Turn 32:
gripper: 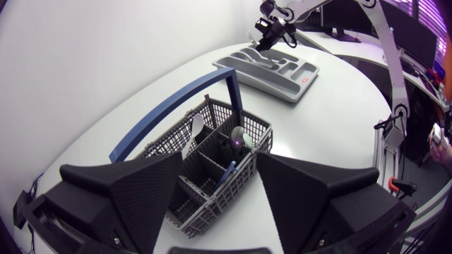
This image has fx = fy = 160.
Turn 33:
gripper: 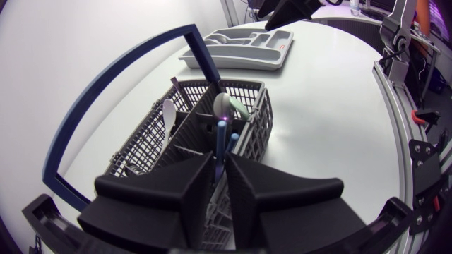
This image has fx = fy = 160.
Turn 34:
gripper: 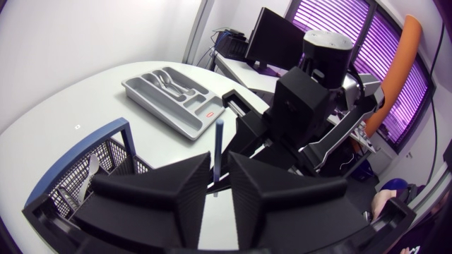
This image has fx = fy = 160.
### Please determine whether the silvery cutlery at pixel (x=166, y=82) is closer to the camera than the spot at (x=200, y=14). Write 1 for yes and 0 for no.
1

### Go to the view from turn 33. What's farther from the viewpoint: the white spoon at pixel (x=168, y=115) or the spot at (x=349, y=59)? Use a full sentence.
Measured from the camera, the farther of the white spoon at pixel (x=168, y=115) and the spot at (x=349, y=59) is the spot at (x=349, y=59).

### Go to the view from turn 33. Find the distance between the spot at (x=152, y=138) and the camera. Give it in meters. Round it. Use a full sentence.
The range from the camera to the spot at (x=152, y=138) is 0.22 meters.

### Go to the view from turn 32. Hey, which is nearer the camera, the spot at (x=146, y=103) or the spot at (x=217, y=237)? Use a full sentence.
Of the spot at (x=146, y=103) and the spot at (x=217, y=237), nearest the camera position is the spot at (x=217, y=237).

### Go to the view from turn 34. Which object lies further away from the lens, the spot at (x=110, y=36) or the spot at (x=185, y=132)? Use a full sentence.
Of the pair the spot at (x=110, y=36) and the spot at (x=185, y=132), the one farther out is the spot at (x=110, y=36).

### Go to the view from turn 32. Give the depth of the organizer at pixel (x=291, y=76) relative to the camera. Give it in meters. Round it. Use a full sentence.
The distance from the camera to the organizer at pixel (x=291, y=76) comes out to 0.51 meters.

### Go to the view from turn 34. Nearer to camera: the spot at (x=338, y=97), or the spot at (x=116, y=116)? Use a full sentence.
Of the spot at (x=338, y=97) and the spot at (x=116, y=116), the shallower in depth is the spot at (x=338, y=97).

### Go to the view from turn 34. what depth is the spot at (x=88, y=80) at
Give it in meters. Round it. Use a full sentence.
The camera sees the spot at (x=88, y=80) at a depth of 0.53 meters.

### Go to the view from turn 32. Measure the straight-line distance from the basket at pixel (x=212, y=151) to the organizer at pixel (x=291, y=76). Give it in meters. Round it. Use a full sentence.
Taking depth into account, the basket at pixel (x=212, y=151) and the organizer at pixel (x=291, y=76) are 0.40 meters apart.

